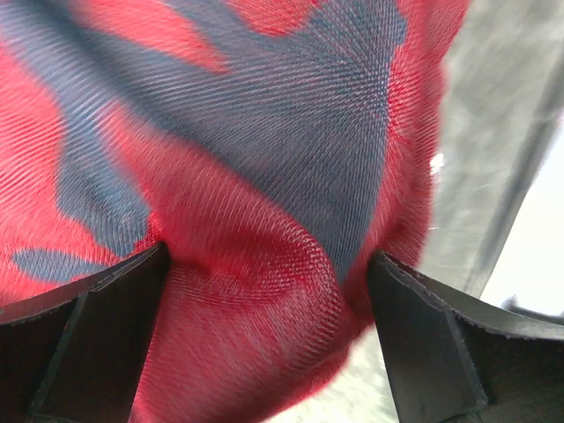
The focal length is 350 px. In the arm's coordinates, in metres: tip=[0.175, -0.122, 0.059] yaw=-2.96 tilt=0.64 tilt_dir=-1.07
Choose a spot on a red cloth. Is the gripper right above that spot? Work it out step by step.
Red cloth: pixel (257, 136)
Where the gripper would land: (267, 254)
Gap right in the image ≈ -0.006 m
Gap up in the image ≈ 0.049 m
Image right, in the arm's axes = (cos(yaw), sin(yaw)) = (cos(-2.96), sin(-2.96)) = (-0.984, -0.181)
Image up, in the arm's axes = (-sin(yaw), cos(yaw)) = (0.181, -0.984)
Move = gap right × image right + gap up × image up = -0.006 × (-0.984, -0.181) + 0.049 × (0.181, -0.984) = (0.015, -0.047) m
Target = tip + move = (0.175, -0.122) + (0.015, -0.047) = (0.190, -0.169) m
Length of the move = √(0.015² + (-0.047)²) = 0.049 m
Lined up (within 0.02 m)? 0.049 ≥ 0.02, so no
